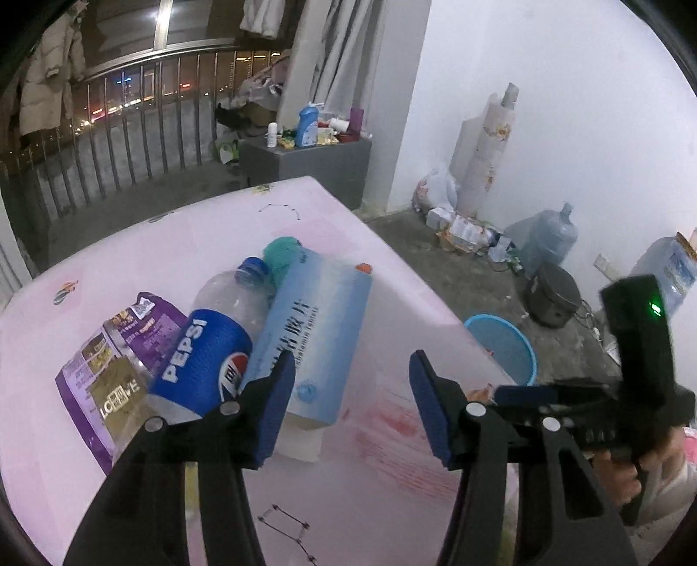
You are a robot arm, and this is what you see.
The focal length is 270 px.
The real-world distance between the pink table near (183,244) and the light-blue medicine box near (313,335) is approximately 267 millimeters.
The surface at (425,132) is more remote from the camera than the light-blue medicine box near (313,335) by 1025 millimeters.
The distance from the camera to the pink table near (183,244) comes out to 324 millimeters.
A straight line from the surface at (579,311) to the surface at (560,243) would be 461 millimeters long.
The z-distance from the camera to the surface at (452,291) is 1077 millimeters.
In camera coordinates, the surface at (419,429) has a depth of 198 millimeters.
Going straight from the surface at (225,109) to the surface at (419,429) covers 1914 millimeters.
